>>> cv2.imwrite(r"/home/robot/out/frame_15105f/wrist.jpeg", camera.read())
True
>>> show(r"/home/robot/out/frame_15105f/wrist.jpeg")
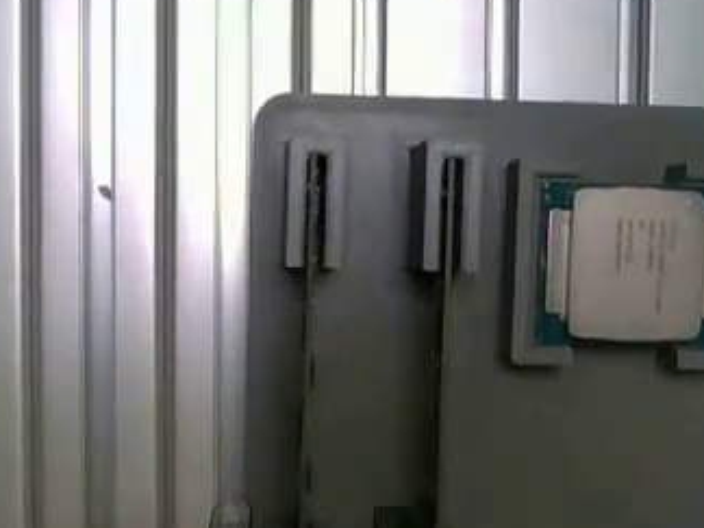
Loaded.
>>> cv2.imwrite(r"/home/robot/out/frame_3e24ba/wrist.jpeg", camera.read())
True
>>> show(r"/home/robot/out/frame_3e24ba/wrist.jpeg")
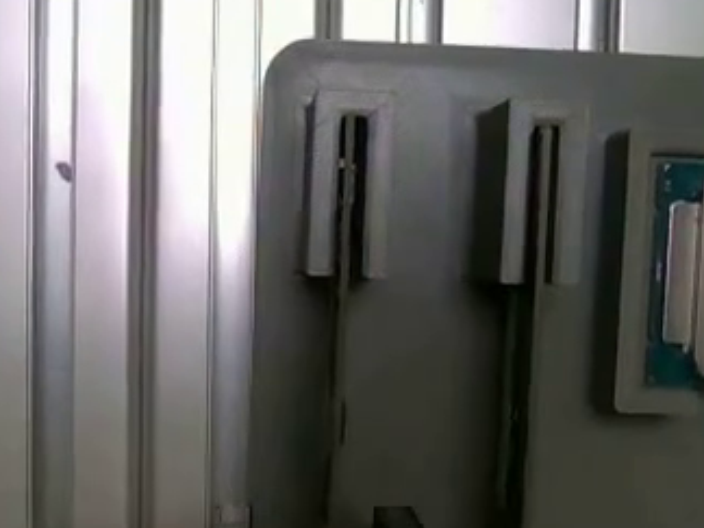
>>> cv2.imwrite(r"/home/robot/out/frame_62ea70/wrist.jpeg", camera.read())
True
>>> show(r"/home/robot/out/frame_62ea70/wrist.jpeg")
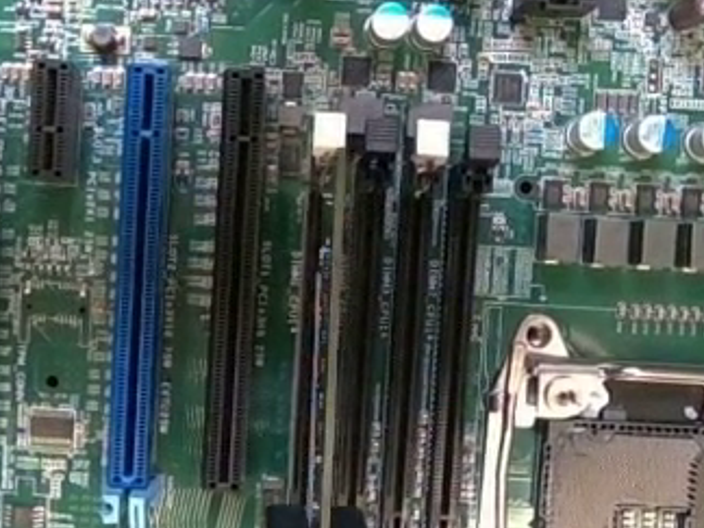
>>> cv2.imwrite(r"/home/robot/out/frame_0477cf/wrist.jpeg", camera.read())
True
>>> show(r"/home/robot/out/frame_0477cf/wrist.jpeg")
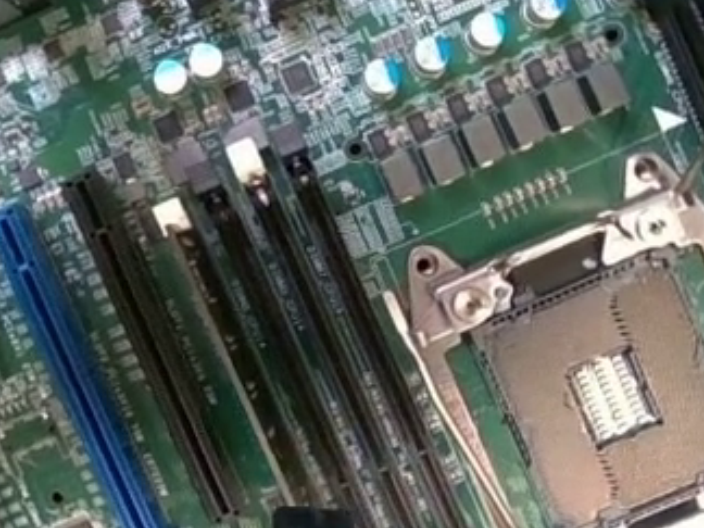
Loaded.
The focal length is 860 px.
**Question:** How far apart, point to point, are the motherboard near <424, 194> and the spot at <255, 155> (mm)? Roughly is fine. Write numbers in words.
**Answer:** Forty-five millimetres.

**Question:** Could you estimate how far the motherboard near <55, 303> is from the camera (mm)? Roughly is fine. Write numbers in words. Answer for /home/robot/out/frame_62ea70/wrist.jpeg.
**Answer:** One hundred eighty-five millimetres.

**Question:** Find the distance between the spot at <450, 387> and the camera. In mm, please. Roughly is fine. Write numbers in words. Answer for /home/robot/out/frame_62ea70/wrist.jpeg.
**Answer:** One hundred ninety-one millimetres.

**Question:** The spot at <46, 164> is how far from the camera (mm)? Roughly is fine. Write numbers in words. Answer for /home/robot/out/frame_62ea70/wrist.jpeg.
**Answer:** One hundred seventy-five millimetres.

